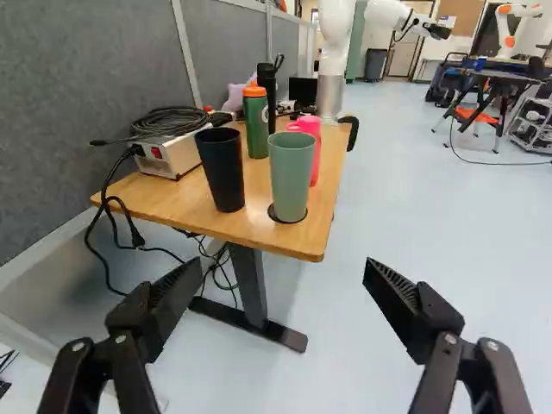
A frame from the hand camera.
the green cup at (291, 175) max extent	182 mm
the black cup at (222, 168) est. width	75 mm
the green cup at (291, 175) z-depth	369 mm
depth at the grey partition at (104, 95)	540 mm
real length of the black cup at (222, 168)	183 mm
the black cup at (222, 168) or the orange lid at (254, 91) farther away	the orange lid
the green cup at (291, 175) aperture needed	75 mm
